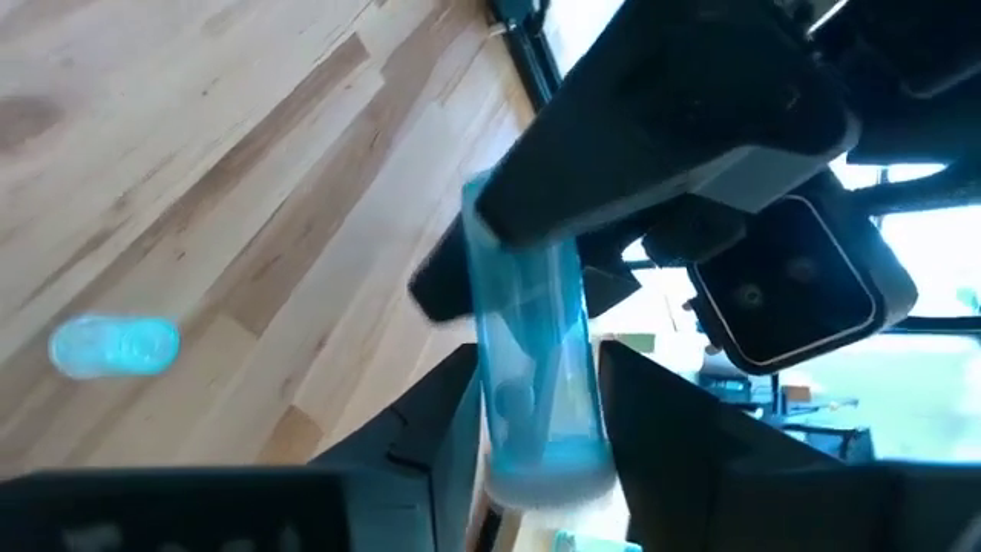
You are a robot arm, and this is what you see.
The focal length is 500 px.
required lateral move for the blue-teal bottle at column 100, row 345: left
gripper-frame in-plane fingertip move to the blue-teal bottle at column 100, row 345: left by 16.9 cm, down by 3.8 cm
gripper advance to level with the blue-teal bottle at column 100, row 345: 7.6 cm
